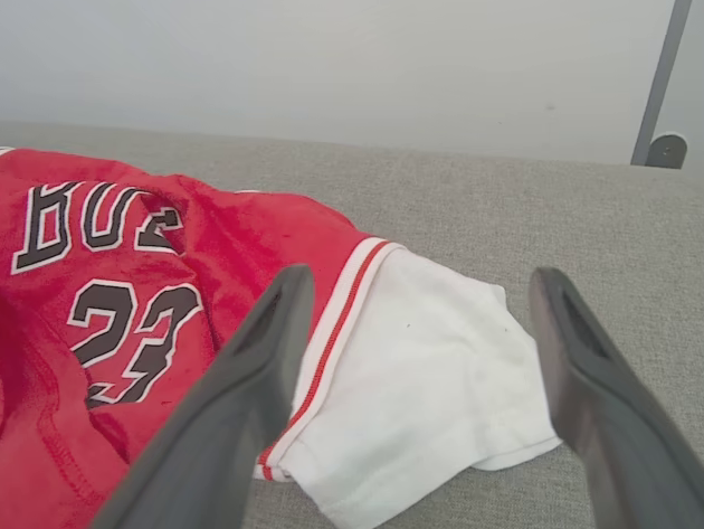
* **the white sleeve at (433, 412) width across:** 90 mm
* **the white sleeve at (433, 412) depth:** 231 mm
